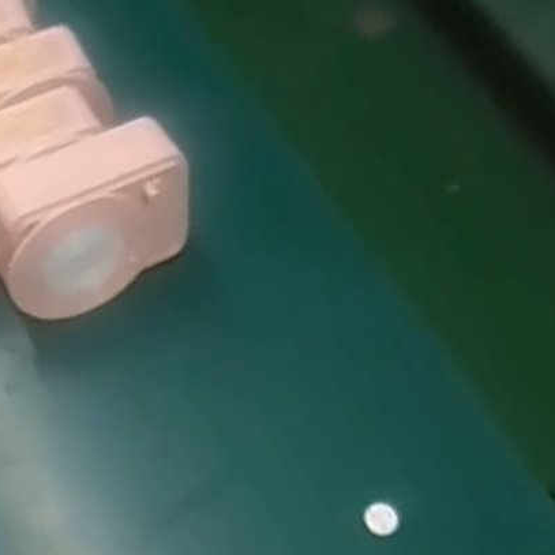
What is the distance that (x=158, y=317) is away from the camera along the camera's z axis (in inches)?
28.72

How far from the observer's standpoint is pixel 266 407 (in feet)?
2.27

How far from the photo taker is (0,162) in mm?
666

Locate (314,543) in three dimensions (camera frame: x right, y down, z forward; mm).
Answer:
(23, 163, 654)

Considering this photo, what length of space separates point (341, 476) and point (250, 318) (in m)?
0.13

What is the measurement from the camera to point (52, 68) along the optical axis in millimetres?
706

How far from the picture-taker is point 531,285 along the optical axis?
0.77m

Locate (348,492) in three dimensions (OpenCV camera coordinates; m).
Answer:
(0.044, 0.135, 0.668)

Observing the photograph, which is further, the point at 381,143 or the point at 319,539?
the point at 381,143

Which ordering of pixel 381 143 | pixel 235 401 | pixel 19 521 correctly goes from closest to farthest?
pixel 19 521, pixel 235 401, pixel 381 143

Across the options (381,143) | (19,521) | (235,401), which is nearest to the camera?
(19,521)

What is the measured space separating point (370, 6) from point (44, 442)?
1.541 ft

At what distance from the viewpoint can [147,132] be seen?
678mm

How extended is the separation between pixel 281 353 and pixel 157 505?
0.13m

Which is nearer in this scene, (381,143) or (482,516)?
(482,516)

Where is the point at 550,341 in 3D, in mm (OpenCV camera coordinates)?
(186, 44, 745)

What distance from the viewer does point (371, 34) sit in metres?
0.90

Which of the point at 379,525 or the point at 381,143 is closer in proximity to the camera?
the point at 379,525

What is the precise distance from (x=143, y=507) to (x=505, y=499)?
0.749 ft

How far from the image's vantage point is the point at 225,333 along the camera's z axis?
72.1cm

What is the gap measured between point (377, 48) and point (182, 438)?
38.6 cm

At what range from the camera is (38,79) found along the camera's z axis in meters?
0.70

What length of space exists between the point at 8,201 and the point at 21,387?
0.413 feet
